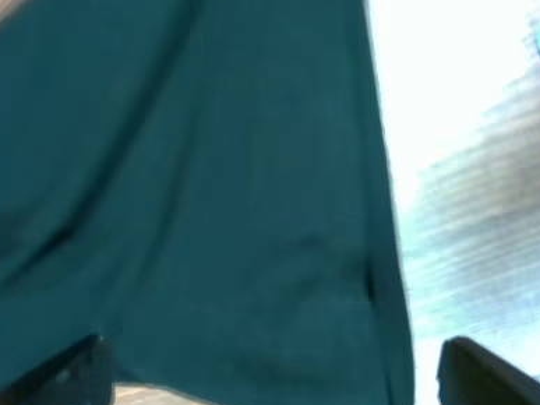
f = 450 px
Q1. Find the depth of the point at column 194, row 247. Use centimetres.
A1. 32.5 cm or so.

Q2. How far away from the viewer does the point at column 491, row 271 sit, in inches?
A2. It's roughly 9.9 in from the lens.

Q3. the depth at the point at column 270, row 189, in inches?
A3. The point at column 270, row 189 sits about 11.5 in away.

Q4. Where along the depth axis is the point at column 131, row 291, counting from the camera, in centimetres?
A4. The depth is 35.8 cm.

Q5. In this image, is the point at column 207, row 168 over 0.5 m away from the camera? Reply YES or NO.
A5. NO.

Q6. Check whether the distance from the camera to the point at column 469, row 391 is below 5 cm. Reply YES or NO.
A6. NO.

